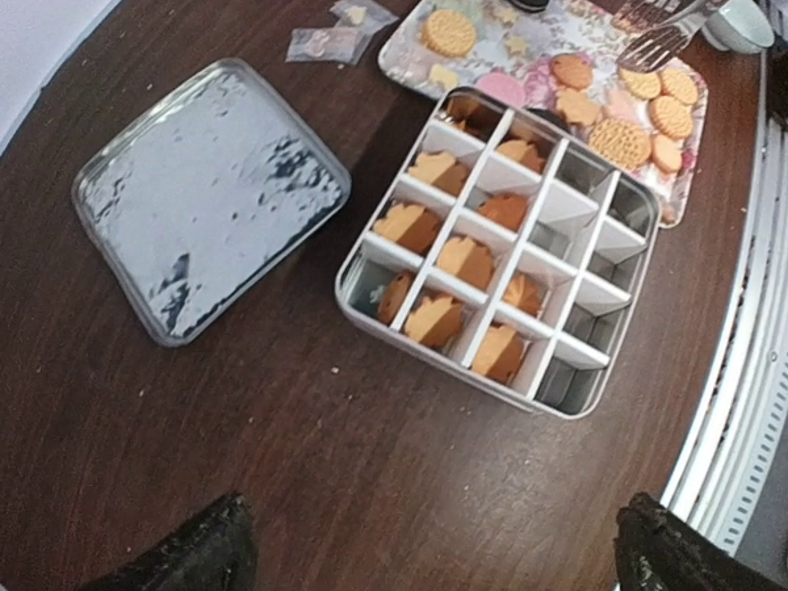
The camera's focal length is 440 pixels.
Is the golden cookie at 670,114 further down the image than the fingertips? no
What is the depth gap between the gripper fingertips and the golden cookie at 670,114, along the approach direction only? approx. 34.5 cm
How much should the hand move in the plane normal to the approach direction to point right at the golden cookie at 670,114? 22.7 cm right, 9.7 cm up
